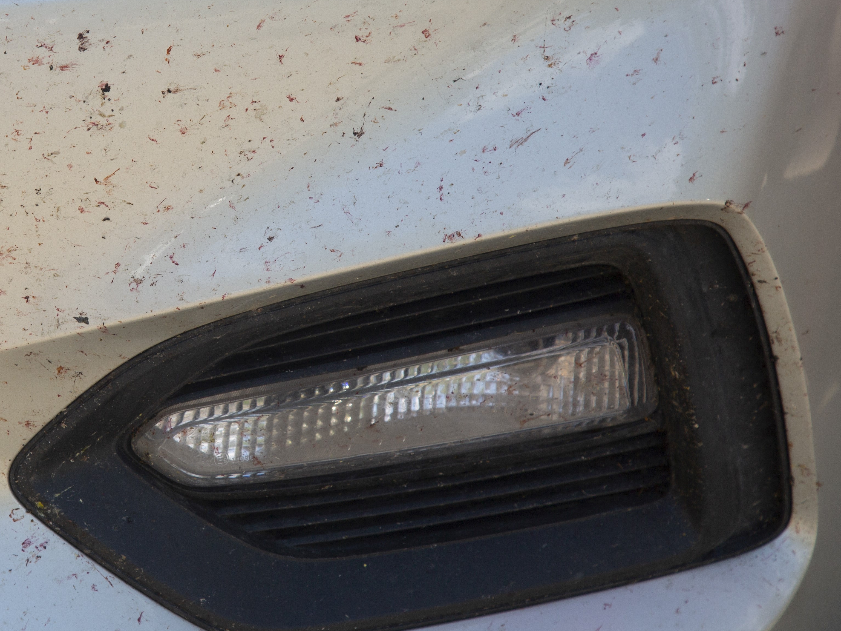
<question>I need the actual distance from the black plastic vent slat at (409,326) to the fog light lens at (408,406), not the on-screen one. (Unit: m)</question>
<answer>About 0.029 metres apart.</answer>
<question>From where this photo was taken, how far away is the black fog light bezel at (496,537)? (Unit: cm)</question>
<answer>That's 60.9 centimetres.</answer>
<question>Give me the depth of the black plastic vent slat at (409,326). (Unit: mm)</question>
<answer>Depth: 589 millimetres.</answer>
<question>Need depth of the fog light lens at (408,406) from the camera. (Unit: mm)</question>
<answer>The fog light lens at (408,406) sits about 597 millimetres away.</answer>
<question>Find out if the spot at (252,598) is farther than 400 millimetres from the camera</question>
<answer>Yes.</answer>
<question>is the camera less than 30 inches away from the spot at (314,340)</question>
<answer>Yes.</answer>
